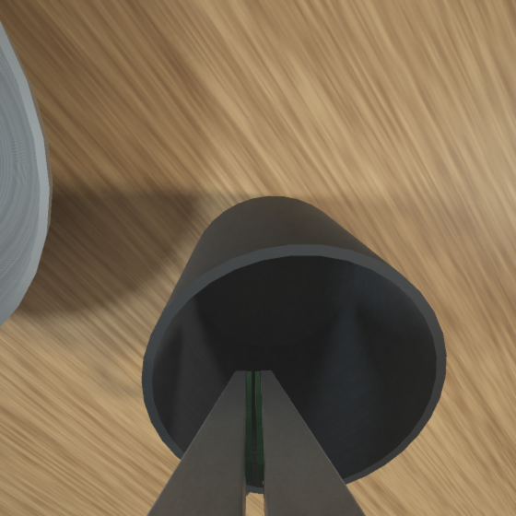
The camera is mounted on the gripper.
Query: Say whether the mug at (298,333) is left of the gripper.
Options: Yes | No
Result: No
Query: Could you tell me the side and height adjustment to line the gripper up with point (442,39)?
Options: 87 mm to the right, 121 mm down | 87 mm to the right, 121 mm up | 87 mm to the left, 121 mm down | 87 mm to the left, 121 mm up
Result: 87 mm to the right, 121 mm up
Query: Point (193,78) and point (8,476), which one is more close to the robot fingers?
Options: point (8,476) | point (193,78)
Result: point (193,78)
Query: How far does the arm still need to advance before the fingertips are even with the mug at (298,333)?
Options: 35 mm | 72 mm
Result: 72 mm
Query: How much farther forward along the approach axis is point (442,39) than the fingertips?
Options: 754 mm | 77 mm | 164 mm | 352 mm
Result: 77 mm
